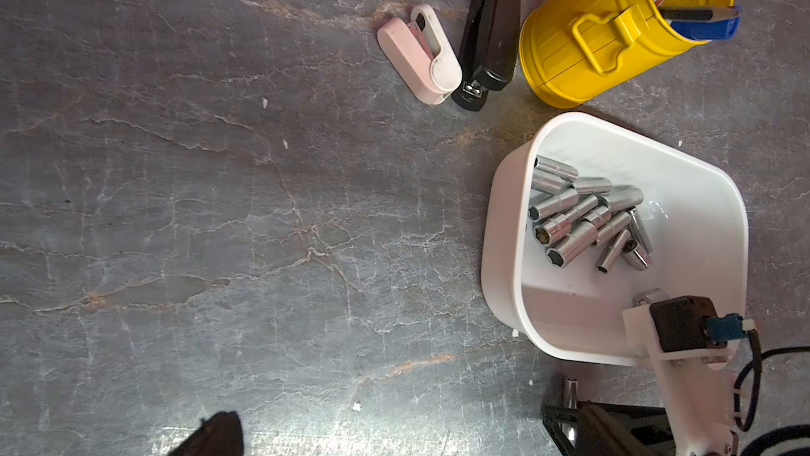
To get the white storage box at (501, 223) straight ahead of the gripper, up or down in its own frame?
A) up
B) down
B
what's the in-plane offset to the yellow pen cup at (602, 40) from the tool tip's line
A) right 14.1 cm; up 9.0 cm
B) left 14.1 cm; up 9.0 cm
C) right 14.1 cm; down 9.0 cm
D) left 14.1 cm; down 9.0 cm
A
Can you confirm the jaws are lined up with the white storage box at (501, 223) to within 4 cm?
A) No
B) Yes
A
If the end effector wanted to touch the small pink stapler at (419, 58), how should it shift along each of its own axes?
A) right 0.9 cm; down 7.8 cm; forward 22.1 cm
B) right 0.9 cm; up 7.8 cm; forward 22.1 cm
B
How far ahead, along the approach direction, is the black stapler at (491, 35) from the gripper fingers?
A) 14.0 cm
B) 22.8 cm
B
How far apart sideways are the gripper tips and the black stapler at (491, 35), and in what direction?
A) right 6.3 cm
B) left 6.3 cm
A
